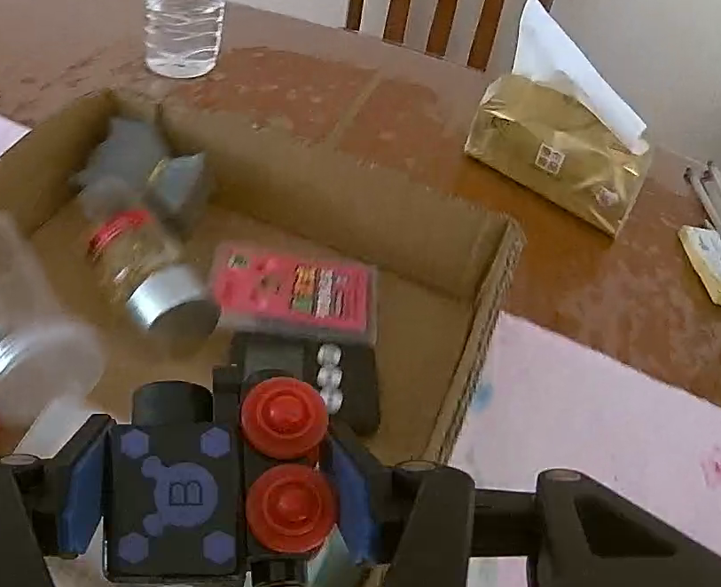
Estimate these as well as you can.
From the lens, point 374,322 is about 32.8 centimeters away.
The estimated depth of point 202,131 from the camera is 35.6 centimeters.
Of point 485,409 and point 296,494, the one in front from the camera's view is point 296,494.
